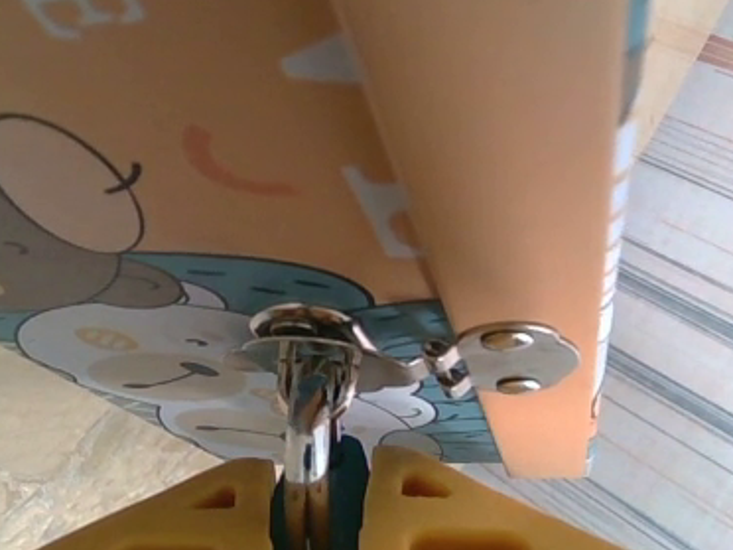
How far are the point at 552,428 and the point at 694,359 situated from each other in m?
0.65

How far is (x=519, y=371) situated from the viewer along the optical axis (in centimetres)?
8.8

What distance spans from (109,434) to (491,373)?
19.7cm

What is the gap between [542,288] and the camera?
7.3 cm

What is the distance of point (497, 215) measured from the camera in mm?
63

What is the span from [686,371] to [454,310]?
69.4cm

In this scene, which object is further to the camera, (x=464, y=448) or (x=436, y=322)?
(x=464, y=448)

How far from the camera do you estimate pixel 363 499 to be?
0.266 feet

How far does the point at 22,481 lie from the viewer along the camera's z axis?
0.756 feet

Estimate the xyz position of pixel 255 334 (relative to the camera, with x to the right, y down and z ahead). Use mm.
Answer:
(-13, 7, 91)

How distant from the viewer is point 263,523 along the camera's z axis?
7.5 cm

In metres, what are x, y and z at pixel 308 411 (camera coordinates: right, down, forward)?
(-0.006, 0.014, 0.080)

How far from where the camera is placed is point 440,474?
0.283 feet

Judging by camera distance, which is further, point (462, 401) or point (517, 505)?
point (462, 401)

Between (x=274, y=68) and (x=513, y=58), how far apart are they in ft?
0.05

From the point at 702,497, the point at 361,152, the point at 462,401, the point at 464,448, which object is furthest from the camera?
the point at 702,497

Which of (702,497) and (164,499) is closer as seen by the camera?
(164,499)

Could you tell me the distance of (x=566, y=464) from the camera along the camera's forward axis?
134mm

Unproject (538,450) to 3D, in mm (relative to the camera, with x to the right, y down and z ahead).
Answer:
(27, 27, 126)

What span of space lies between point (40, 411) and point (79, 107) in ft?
0.61

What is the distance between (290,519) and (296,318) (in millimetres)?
21

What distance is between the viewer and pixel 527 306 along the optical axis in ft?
0.25

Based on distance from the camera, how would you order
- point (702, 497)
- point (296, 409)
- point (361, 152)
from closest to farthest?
point (361, 152) → point (296, 409) → point (702, 497)
